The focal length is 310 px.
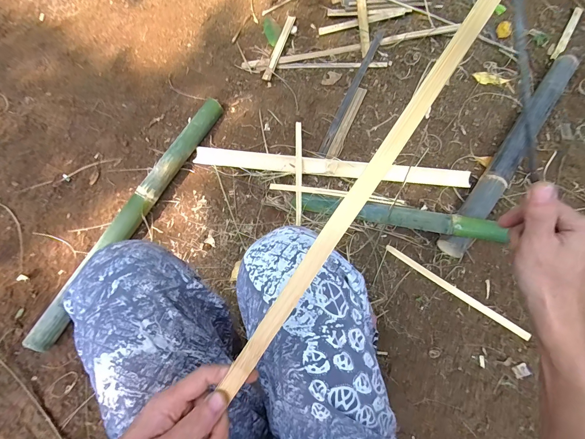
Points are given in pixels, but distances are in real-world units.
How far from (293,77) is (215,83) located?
252 mm

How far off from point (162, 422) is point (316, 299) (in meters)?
0.168

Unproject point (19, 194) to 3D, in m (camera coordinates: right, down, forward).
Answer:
(-0.797, -0.072, 0.902)

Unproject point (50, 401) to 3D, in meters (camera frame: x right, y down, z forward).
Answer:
(-0.542, 0.407, 0.691)

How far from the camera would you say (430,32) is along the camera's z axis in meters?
0.926

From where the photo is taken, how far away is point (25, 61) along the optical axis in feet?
3.553

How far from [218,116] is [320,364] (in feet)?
2.595

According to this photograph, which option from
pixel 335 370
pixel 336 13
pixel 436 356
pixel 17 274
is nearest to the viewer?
pixel 335 370

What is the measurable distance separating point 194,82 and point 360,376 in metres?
0.984

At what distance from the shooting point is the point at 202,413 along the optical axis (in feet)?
0.845

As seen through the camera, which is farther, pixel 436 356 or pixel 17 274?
pixel 17 274

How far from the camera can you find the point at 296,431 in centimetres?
35.2

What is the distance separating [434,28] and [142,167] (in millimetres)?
959

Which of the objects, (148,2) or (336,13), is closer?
(336,13)

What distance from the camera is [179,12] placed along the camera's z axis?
1.107m

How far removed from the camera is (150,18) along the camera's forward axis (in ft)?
3.705

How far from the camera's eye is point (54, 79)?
1.049 meters

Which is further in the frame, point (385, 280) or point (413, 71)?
point (413, 71)

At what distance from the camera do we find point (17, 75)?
1057mm

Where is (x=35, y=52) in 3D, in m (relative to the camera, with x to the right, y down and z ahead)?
(-0.921, -0.601, 1.107)

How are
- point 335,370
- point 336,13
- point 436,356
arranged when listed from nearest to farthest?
point 335,370
point 436,356
point 336,13

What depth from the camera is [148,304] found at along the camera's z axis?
30.8cm

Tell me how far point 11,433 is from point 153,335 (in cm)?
70.7
